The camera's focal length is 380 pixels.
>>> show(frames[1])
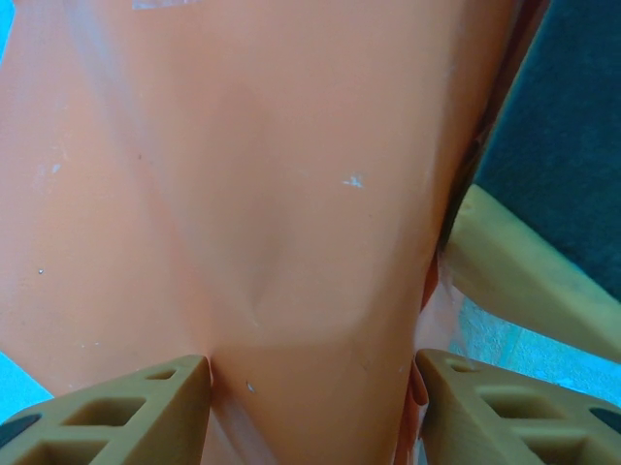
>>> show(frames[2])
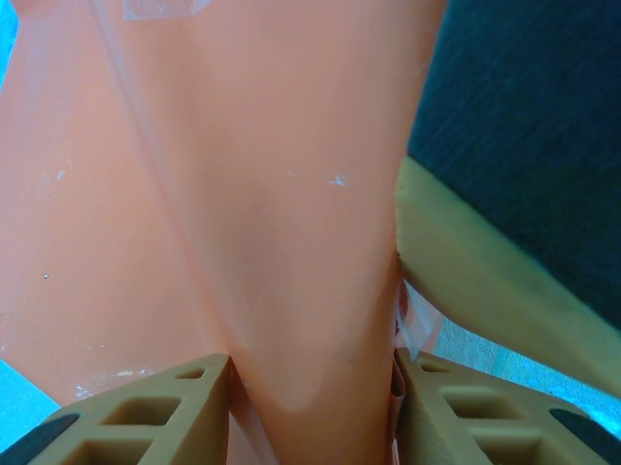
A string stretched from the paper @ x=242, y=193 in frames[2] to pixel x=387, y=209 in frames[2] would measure 3.3 centimetres.
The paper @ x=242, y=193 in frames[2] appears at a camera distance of 8.4 centimetres.
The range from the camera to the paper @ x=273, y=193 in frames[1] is 8.1 centimetres.
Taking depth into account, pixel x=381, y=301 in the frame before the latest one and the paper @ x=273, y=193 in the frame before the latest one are 3.2 centimetres apart.
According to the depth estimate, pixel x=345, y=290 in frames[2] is 7.1 centimetres from the camera.
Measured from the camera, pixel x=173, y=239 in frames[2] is 10.6 centimetres away.
